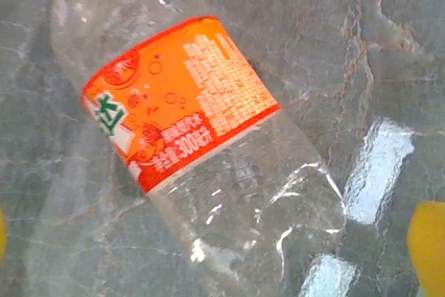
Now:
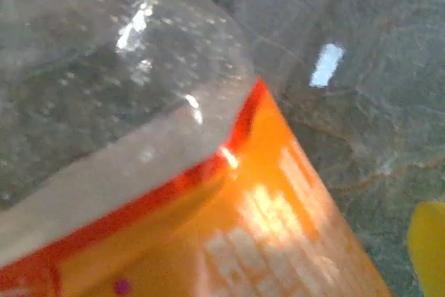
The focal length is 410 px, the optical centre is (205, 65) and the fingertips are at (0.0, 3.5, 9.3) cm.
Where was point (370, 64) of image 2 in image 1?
[291, 37]
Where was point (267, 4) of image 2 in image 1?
[235, 6]
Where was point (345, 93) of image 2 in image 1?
[278, 52]
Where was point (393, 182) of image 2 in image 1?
[309, 105]
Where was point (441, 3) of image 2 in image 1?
[328, 6]
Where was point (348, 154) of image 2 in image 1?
[282, 86]
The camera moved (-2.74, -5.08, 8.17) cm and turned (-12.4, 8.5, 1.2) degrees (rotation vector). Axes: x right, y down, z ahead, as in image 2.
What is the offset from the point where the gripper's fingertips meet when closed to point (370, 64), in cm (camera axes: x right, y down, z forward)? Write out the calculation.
In image 1: (291, 37)
Lens distortion: small
With the camera's turn undone = (291, 37) rotated by (12.4, -8.5, -1.2) degrees = (229, -55)
Shift in x = 229 - 370 = -141 px
Pixels from centre = 229 - 205 = 24 px
Depth = (focal length * move right - pixels from centre * move ahead) / shift = (410 * (-2.74) - 24 * 8.17) / (-141) = (-1123.4 - 196.08) / (-141) = -1319.48 / (-141) = 9.4 cm
Right of the camera = (x - centre x) * depth / focal length = (370 - 205) * 9.4 / 410 = 3.8 cm
Down from the camera = (y - centre y) * depth / focal length = (64 - 65) * 9.4 / 410 = 0.0 cm
Offset = (right, down, depth) - fingertips = (3.8, 0.0, 9.4) - (0.0, 3.5, 9.3) = (3.8, -3.5, 0.1) cm
Would closing now pinch that exact spot? no
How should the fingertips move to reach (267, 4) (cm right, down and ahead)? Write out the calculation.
In image 1: (235, 6)
Lens distortion: small
With the camera's turn undone = (235, 6) rotated by (12.4, -8.5, -1.2) degrees = (172, -89)
Shift in x = 172 - 267 = -95 px
Pixels from centre = 172 - 205 = -33 px
Depth = (focal length * move right - pixels from centre * move ahead) / shift = (410 * (-2.74) - (-33) * 8.17) / (-95) = (-1123.4 - (-269.61)) / (-95) = -853.79 / (-95) = 9.0 cm
Right of the camera = (x - centre x) * depth / focal length = (267 - 205) * 9.0 / 410 = 1.4 cm
Down from the camera = (y - centre y) * depth / focal length = (4 - 65) * 9.0 / 410 = -1.3 cm
Offset = (right, down, depth) - fingertips = (1.4, -1.3, 9.0) - (0.0, 3.5, 9.3) = (1.4, -4.8, -0.3) cm
Would closing now pinch that exact spot? no
